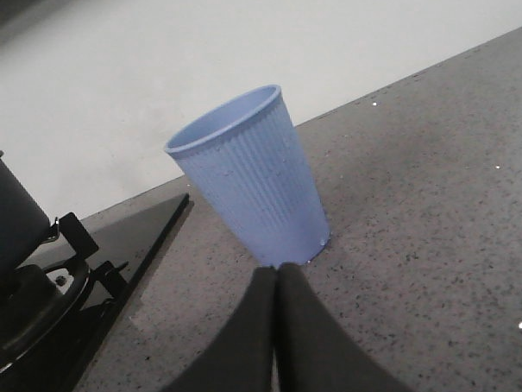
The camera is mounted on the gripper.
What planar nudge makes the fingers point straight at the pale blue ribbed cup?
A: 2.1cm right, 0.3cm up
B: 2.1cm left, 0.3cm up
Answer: B
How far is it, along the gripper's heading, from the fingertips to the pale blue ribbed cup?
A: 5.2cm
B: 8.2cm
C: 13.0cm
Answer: C
